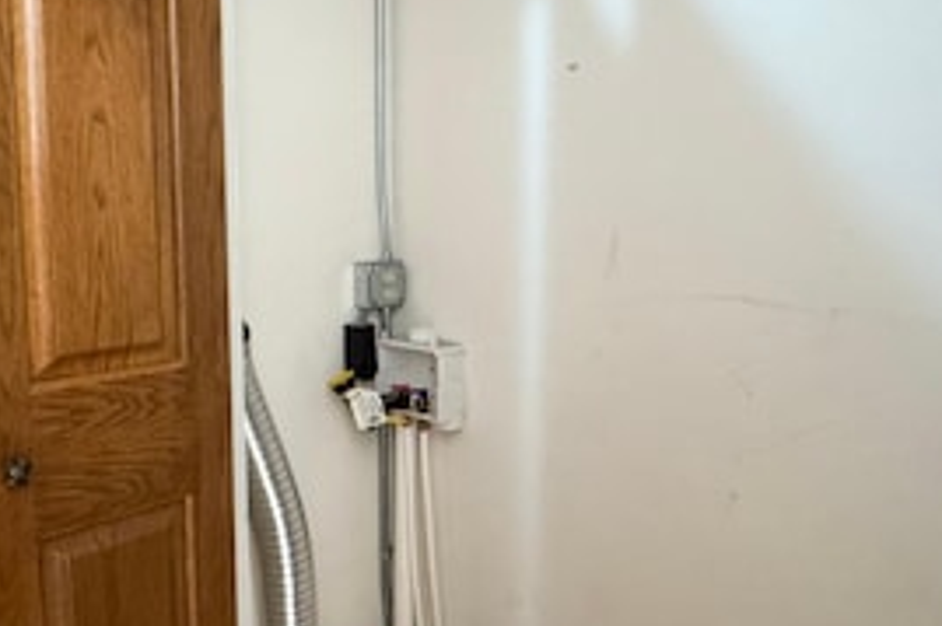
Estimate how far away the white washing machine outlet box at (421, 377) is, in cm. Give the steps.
Edge pixels: (436, 335), (437, 431)
Actual size ≈ 22.9 cm
Size in pixels = √((437 - 436)² + (431 - 335)²) = 96 px
Focal length ≈ 880 px
Distance from the camera = focal length × actual size / size in pixels = 880 × 22.9 / 96 = 209.9 cm
